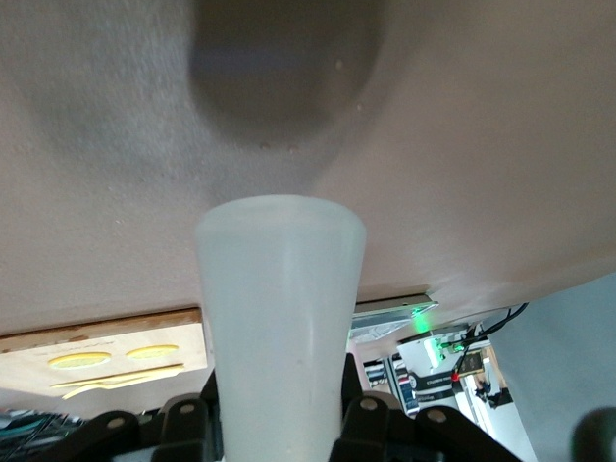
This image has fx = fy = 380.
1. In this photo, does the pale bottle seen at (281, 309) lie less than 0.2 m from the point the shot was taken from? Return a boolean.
True
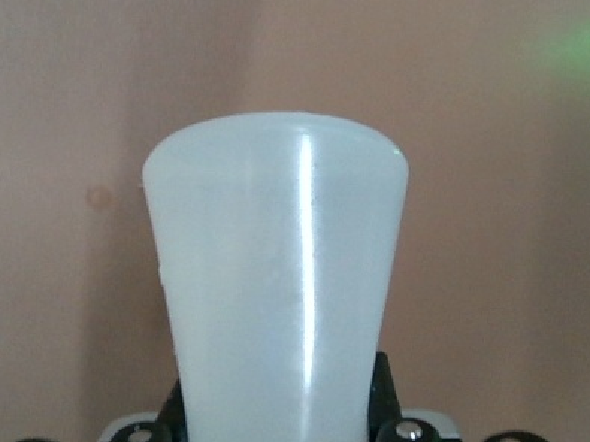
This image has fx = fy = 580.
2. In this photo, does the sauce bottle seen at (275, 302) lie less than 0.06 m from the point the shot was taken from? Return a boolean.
False
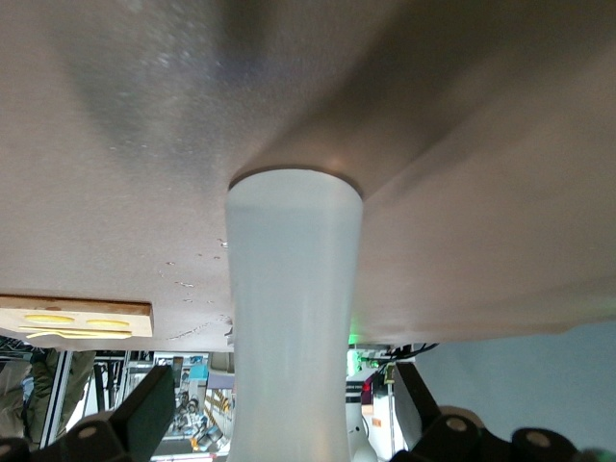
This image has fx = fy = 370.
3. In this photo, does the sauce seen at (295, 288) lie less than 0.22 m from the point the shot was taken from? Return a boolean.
True
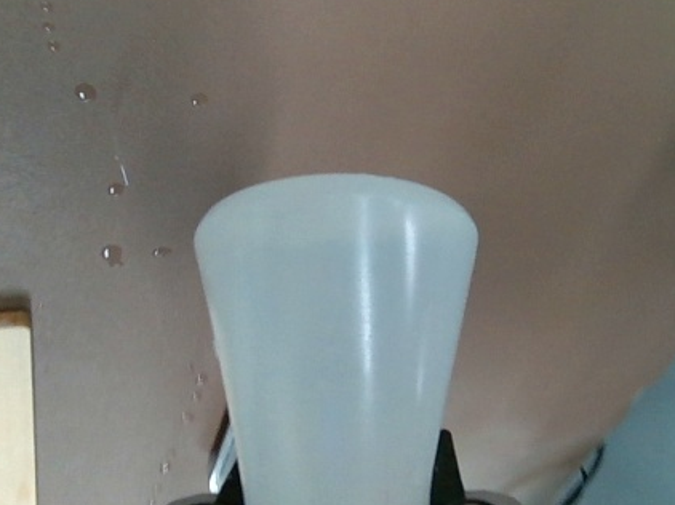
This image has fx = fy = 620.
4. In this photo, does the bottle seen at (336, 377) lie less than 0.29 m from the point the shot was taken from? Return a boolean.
True
